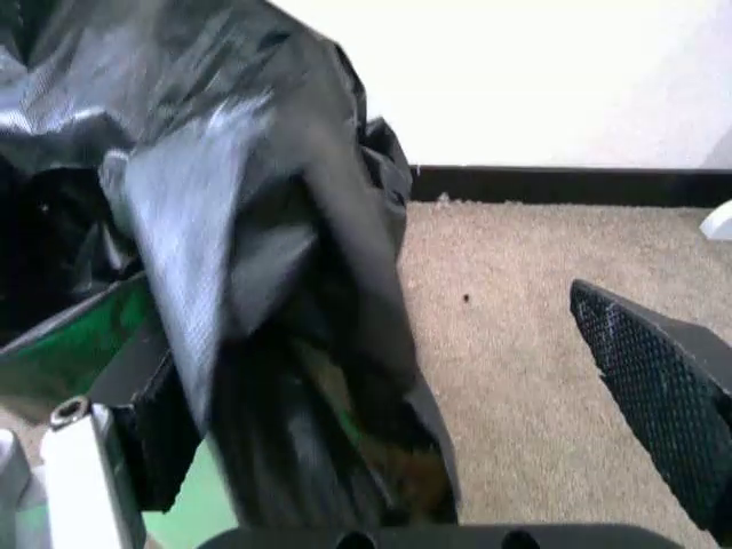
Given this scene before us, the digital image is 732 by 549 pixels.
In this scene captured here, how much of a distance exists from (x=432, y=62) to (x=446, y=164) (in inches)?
5.17

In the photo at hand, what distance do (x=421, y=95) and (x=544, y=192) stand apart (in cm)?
25.6

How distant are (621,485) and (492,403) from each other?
13.3cm

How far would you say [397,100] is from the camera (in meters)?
0.589

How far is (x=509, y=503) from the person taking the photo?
355 millimetres

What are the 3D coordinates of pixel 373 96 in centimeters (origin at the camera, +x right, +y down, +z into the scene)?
(1.9, -21.2, 58.8)

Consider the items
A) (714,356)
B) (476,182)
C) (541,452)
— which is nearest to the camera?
(714,356)

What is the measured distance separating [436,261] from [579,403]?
0.787 ft

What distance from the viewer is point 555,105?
57.1cm

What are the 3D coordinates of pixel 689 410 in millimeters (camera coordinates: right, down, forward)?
(66, 20, 74)

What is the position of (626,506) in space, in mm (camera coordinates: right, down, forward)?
(253, 165, 350)

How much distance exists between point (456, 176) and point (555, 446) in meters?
0.367

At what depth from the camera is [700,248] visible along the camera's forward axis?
0.572 meters

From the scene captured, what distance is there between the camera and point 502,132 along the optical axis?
60.0 centimetres

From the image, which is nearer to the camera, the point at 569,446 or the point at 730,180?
the point at 569,446

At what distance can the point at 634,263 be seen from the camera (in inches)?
21.87

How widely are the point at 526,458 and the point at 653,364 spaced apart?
0.345 meters

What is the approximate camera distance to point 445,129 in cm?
60.5

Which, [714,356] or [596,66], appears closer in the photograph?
[714,356]

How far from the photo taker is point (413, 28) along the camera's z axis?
535 mm

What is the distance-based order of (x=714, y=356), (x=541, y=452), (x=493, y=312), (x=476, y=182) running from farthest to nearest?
(x=476, y=182)
(x=493, y=312)
(x=541, y=452)
(x=714, y=356)

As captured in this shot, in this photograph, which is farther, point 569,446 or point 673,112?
point 673,112

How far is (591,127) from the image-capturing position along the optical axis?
0.583 meters
